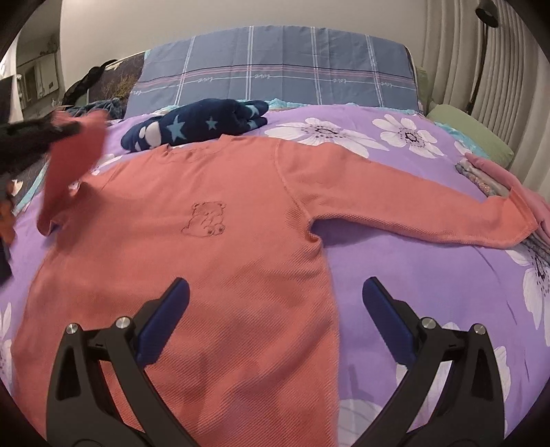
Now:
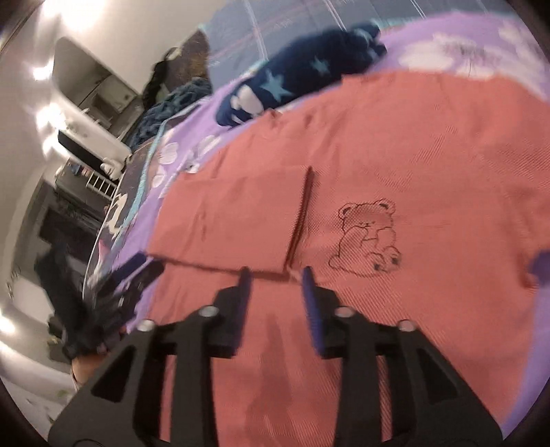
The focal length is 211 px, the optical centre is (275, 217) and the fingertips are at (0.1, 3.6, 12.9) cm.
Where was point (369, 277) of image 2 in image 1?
[204, 237]
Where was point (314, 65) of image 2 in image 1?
[207, 122]
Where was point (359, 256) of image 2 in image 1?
[200, 228]
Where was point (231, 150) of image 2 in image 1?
[130, 163]
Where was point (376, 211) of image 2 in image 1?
[214, 206]
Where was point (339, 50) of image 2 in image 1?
[229, 117]
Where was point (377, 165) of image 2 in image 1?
[223, 184]
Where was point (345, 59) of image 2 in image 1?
[231, 124]
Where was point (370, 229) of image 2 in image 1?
[209, 215]
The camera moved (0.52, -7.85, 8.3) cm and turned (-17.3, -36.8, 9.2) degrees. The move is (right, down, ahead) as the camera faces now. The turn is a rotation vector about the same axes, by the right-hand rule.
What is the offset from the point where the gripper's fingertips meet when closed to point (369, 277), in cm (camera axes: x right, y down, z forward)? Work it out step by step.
Match in image 1: (204, 237)
Lens distortion: large, but it has little effect on this depth
With the camera's turn undone = (204, 237) rotated by (17.3, 36.8, -9.2) degrees = (344, 170)
Parallax in y = 170 − 277 = -107 px
Pixels from centre = 170 − 217 = -47 px
Depth = (focal length × move down − pixels from centre × move ahead) ÷ parallax = (211 × (-7.85) − (-47) × 8.3) ÷ (-107) = (-1656.35 − (-390.1)) ÷ (-107) = -1266.25 ÷ (-107) = 11.8 cm
Right of the camera ≈ 5.8 cm
Down from the camera ≈ 3.8 cm
Offset = (right, down, depth) − fingertips = (5.8, 3.8, 11.8) − (0.1, 3.6, 12.9) = (5.7, 0.2, -1.1) cm
Between the fingers? no
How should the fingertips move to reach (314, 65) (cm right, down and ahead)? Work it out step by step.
Match in image 1: (207, 122)
Lens distortion: too large to triangulate
Depth ≈ 22.0 cm
Right of the camera ≈ 5.0 cm
Down from the camera ≈ -19.8 cm
Offset = (right, down, depth) − fingertips = (5.0, -19.8, 22.0) − (0.1, 3.6, 12.9) = (4.9, -23.4, 9.1) cm
Between the fingers? no
